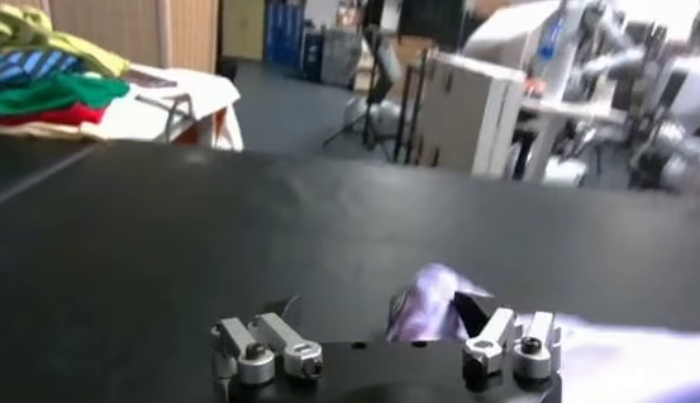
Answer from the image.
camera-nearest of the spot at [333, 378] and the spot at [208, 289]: The spot at [333, 378].
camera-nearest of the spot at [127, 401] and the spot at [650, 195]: The spot at [127, 401].
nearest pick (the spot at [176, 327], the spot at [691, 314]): The spot at [176, 327].
